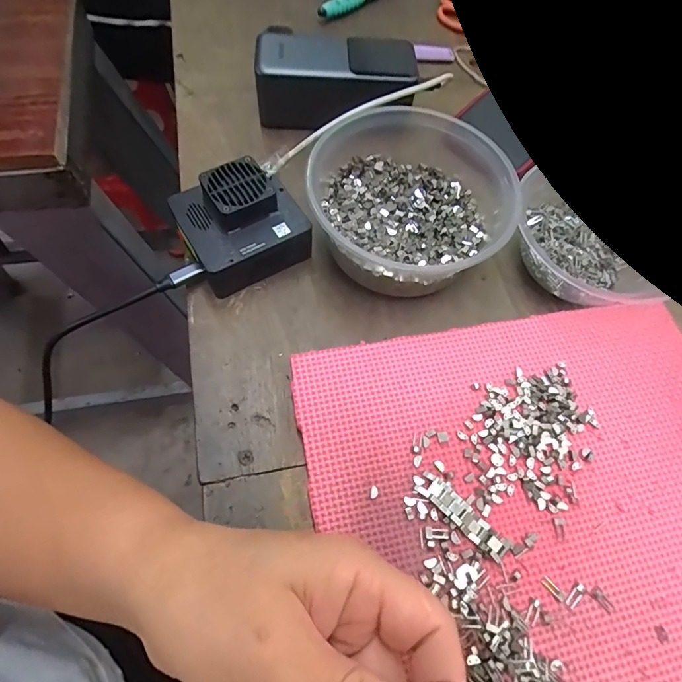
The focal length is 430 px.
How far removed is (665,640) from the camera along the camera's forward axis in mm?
218

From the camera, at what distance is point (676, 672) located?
21.2 centimetres

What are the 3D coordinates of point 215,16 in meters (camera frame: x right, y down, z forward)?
(-0.130, -0.334, 0.443)

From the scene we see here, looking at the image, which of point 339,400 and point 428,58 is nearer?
point 339,400

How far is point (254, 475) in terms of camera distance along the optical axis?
252 millimetres

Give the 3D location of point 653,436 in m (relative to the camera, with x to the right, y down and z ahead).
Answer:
(0.193, 0.059, 0.265)

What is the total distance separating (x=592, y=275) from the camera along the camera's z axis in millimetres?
320

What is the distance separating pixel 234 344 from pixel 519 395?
0.603ft

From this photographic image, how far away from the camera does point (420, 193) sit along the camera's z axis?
325 millimetres

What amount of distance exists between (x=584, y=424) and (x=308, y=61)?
34.2 centimetres

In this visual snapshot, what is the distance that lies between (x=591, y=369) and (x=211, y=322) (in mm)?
253

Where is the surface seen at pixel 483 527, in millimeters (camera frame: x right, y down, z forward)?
(76, 100, 230)

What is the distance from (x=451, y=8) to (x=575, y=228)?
32.6 cm

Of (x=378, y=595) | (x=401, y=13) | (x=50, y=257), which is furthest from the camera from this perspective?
(x=50, y=257)

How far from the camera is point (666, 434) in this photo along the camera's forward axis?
0.871ft

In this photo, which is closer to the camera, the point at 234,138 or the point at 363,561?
the point at 363,561

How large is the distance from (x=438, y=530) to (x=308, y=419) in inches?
3.64

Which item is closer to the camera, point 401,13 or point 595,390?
point 595,390

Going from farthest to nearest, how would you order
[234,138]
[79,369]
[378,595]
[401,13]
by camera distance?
[79,369] > [401,13] > [234,138] > [378,595]

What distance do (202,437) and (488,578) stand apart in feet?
0.58

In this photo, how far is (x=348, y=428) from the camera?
9.92 inches

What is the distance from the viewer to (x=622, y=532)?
0.24 meters

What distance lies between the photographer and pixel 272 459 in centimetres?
25.7
